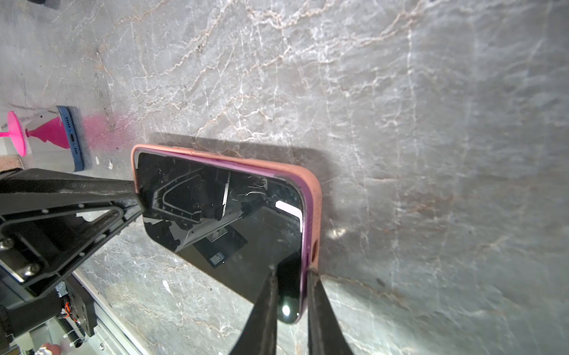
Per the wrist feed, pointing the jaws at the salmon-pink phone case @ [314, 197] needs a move up.
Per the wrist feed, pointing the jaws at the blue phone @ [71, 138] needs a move up.
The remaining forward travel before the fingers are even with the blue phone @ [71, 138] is one hundred fifty-seven millimetres.
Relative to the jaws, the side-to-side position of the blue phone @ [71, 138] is two hundred forty-five millimetres to the left.
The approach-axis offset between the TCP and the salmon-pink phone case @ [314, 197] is fourteen millimetres.
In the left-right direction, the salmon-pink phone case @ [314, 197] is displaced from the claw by eleven millimetres to the right.
